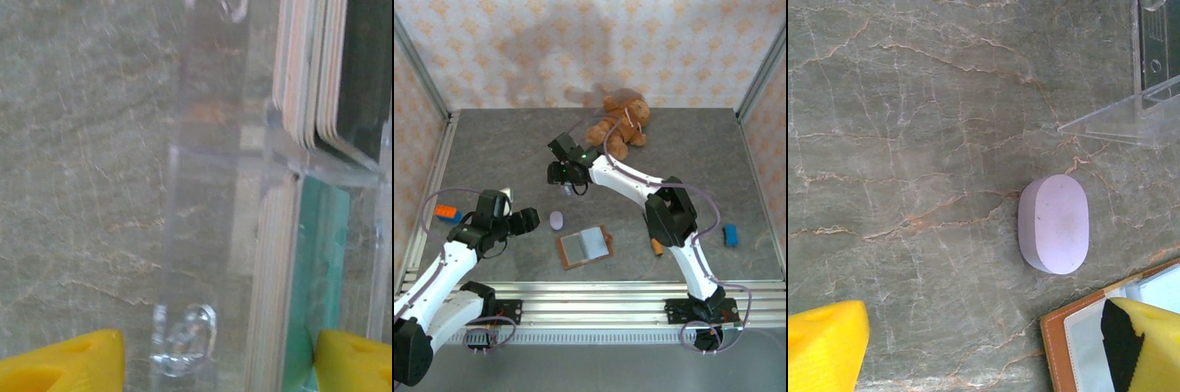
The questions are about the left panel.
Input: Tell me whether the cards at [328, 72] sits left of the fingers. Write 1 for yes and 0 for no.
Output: 0
